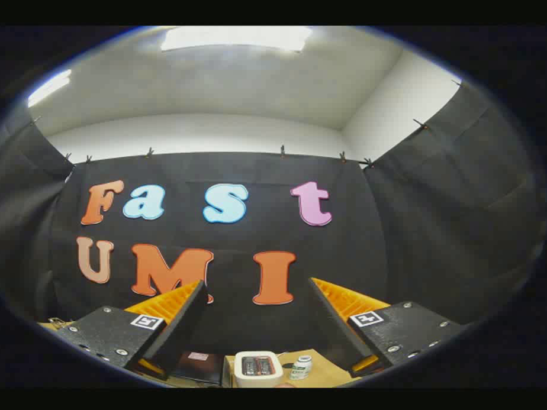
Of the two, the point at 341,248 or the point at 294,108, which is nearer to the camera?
the point at 341,248

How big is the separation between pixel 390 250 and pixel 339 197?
42.2 centimetres

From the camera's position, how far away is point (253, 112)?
2.080 metres

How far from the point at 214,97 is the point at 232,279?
210.7cm

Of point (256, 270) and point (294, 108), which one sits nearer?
point (256, 270)

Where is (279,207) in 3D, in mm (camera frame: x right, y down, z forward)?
(27, 12, 896)

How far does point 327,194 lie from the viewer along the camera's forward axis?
38.04 inches

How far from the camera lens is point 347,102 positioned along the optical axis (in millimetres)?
1897

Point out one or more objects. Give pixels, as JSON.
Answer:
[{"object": "small white bottle", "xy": [301, 367]}, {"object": "small white toaster oven", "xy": [258, 368]}]

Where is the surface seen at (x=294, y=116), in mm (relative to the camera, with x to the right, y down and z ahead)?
(279, -1250, 2165)

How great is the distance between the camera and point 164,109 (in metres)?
1.804

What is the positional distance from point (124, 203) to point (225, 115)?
1.773 m

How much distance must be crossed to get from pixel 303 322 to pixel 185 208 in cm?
79.5

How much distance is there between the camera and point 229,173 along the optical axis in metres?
0.947

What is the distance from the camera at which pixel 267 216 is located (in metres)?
0.869

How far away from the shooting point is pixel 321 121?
2230mm

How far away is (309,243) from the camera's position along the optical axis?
84.3cm

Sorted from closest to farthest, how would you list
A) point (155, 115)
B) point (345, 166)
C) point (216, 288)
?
point (216, 288) → point (345, 166) → point (155, 115)
